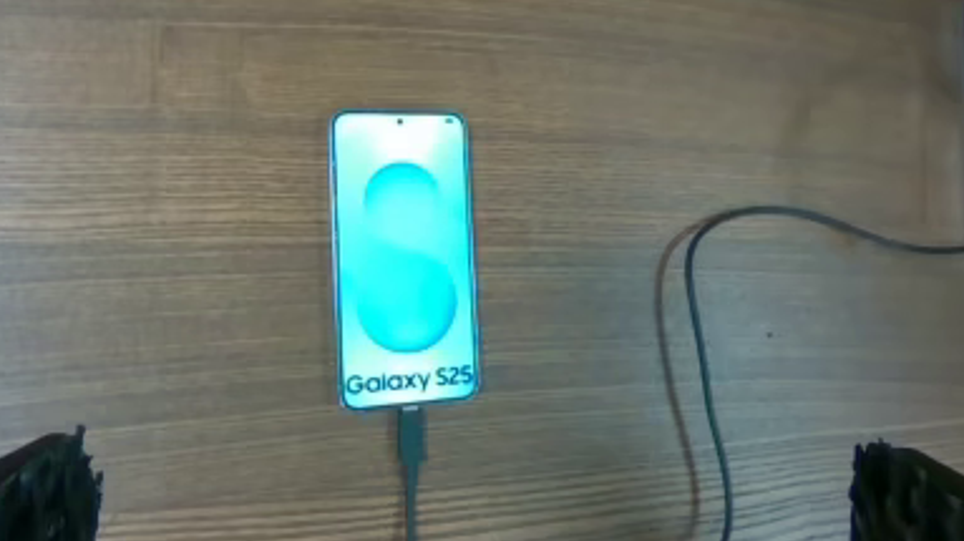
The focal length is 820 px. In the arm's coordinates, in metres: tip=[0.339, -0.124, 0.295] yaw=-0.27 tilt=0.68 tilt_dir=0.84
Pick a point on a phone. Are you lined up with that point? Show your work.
Phone: pixel (401, 154)
Going straight down, the gripper lands at: (261, 351)
Offset right in the picture ≈ 0.063 m
Offset up in the picture ≈ 0.098 m
Picture right, in the arm's axes = (cos(yaw), sin(yaw)) = (cos(-0.27), sin(-0.27)) = (0.964, -0.267)
Picture up, in the arm's axes = (-sin(yaw), cos(yaw)) = (0.267, 0.964)
Move = offset right * picture right + offset up * picture up = 0.063 * (0.964, -0.267) + 0.098 * (0.267, 0.964) = (0.087, 0.078) m
Goal = tip + move = (0.339, -0.124) + (0.087, 0.078) = (0.426, -0.046) m
Length of the move = sqrt(0.087^2 + 0.078^2) = 0.117 m
Lined up (within 0.02 m)? 0.117 >= 0.02, so no
